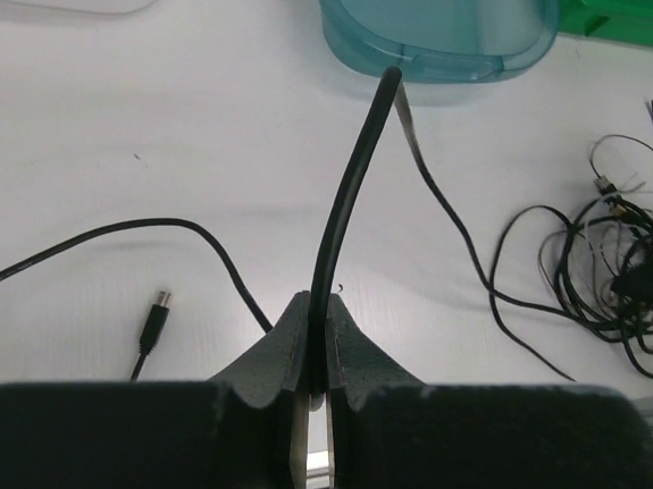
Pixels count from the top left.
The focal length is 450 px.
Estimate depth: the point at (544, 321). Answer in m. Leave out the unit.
0.469

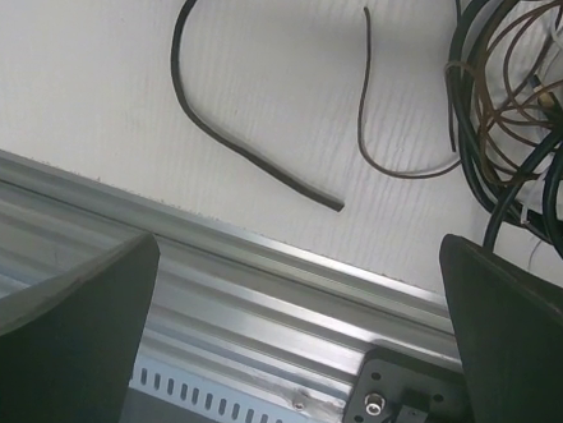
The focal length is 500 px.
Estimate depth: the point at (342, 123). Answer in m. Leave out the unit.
0.264

